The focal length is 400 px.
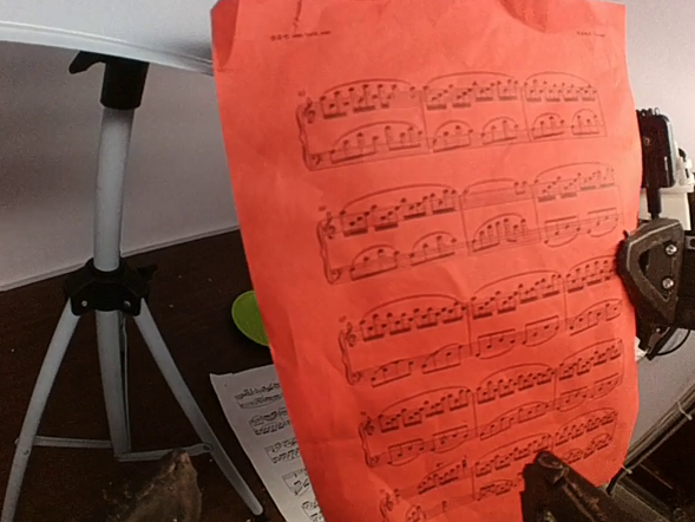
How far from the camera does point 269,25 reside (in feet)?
0.437

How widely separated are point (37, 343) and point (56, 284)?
0.138 metres

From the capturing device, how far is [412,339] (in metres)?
0.163

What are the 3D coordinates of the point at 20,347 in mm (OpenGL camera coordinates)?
(-472, -120, -431)

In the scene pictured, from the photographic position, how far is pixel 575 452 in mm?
186

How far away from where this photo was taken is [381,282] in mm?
157

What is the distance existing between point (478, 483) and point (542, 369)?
7.0 cm

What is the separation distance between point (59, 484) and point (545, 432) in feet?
1.570

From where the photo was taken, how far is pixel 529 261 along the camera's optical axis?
0.541 feet

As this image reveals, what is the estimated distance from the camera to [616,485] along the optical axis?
1.954ft

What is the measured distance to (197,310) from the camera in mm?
651

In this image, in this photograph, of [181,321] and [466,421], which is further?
[181,321]

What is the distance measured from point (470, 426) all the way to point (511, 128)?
0.457ft

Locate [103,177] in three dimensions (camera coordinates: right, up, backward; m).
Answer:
(-0.143, 0.049, -0.200)

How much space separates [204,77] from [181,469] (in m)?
0.732

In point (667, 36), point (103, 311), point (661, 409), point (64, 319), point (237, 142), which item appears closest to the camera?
point (237, 142)

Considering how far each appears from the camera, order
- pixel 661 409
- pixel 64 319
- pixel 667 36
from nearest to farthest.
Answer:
pixel 64 319 < pixel 667 36 < pixel 661 409

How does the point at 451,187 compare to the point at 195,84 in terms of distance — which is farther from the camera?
the point at 195,84

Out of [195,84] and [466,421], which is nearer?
[466,421]

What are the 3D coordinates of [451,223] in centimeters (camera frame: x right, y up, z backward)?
(4.2, 1.5, -15.8)

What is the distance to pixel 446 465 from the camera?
0.175m

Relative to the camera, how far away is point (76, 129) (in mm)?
507

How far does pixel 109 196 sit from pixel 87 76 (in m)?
0.442
